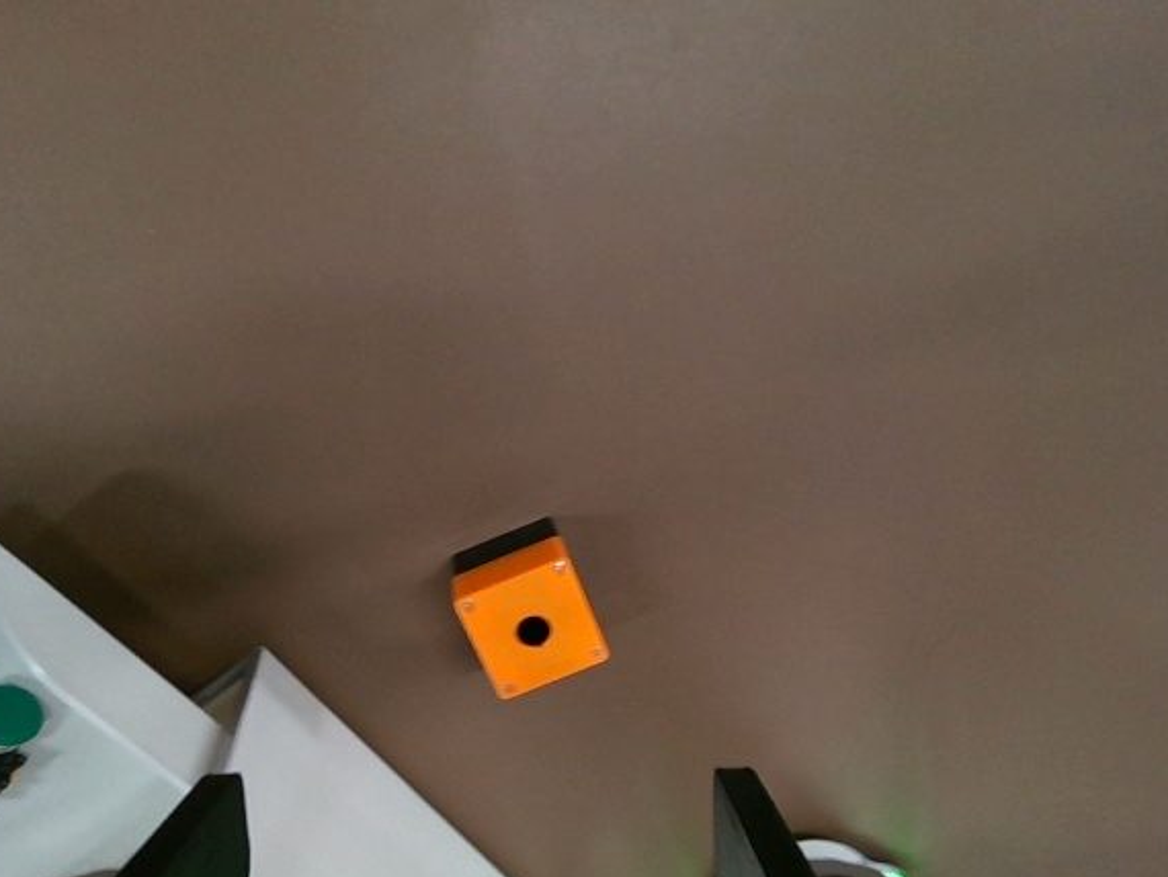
Is this statement false or true: the orange box located at (x=525, y=615) is larger than the green-capped button located at (x=3, y=716) in real life? True
For the sentence 'the green-capped button located at (x=3, y=716) is ___ than the orange box located at (x=525, y=615)', which word would give a wrong statement, smaller or bigger? Bigger
